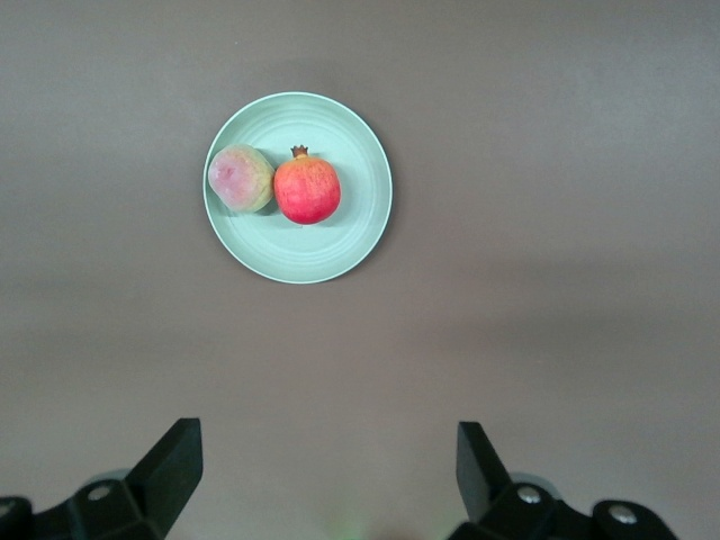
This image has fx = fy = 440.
Q: Determine the left-right offset of the pomegranate near column 306, row 180 from the fingertips. Use cm.
A: Left 4.7 cm.
Q: How far is the green plate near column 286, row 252 laterally from where the fingertips are, in cm?
A: Left 8.3 cm.
Q: How far past the fingertips, in the pointing direction, is the green plate, in cm?
A: 39.9 cm.
Q: How much further along its pointing direction must the tool tip go to reach the level of the pomegranate near column 306, row 180, in cm?
A: 32.2 cm.
